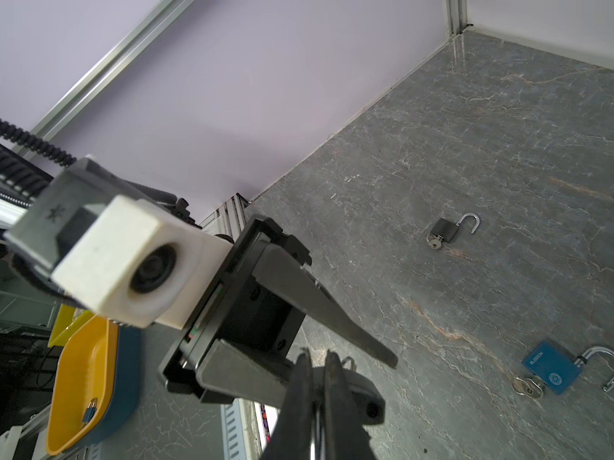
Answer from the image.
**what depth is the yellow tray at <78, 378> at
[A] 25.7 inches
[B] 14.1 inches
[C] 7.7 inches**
A

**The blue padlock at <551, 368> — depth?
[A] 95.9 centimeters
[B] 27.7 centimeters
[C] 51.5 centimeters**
B

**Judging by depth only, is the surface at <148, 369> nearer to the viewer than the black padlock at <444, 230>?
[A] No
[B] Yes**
A

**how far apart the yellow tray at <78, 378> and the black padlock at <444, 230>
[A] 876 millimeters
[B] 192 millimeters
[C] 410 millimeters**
A

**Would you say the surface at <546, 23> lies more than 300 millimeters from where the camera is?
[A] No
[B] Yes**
B

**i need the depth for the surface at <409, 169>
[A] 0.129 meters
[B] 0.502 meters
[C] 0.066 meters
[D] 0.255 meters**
B

